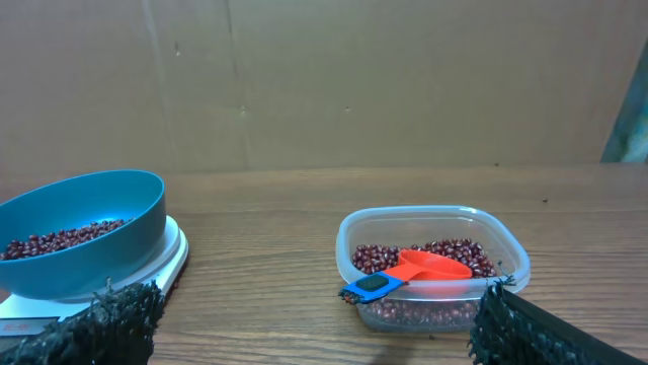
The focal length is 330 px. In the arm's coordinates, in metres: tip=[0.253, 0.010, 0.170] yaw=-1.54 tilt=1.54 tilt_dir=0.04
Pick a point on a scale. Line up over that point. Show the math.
Scale: at (25, 313)
Where the gripper would land: below the picture
Offset right in the picture: about -0.286 m
Offset up in the picture: about 0.146 m
Picture right, in the arm's axes = (cos(yaw), sin(yaw)) = (cos(-1.54), sin(-1.54)) = (0.031, -1.000)
Picture up, in the arm's axes = (-sin(yaw), cos(yaw)) = (1.000, 0.031)
Move = offset right * picture right + offset up * picture up = -0.286 * (0.031, -1.000) + 0.146 * (1.000, 0.031) = (0.137, 0.291) m
Target = tip + move = (0.253, 0.010) + (0.137, 0.291) = (0.390, 0.301) m
Length of the move = sqrt(0.137^2 + 0.291^2) = 0.322 m
Lined up already (within 0.02 m)? 0.322 >= 0.02, so no
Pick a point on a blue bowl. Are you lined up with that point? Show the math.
Blue bowl: at (106, 196)
Where the gripper would land: below the picture
Offset right in the picture: about -0.269 m
Offset up in the picture: about 0.274 m
Picture right, in the arm's axes = (cos(yaw), sin(yaw)) = (cos(-1.54), sin(-1.54)) = (0.031, -1.000)
Picture up, in the arm's axes = (-sin(yaw), cos(yaw)) = (1.000, 0.031)
Move = offset right * picture right + offset up * picture up = -0.269 * (0.031, -1.000) + 0.274 * (1.000, 0.031) = (0.266, 0.277) m
Target = tip + move = (0.253, 0.010) + (0.266, 0.277) = (0.519, 0.287) m
Length of the move = sqrt(0.266^2 + 0.277^2) = 0.384 m
Lined up (within 0.02 m)? 0.384 >= 0.02, so no
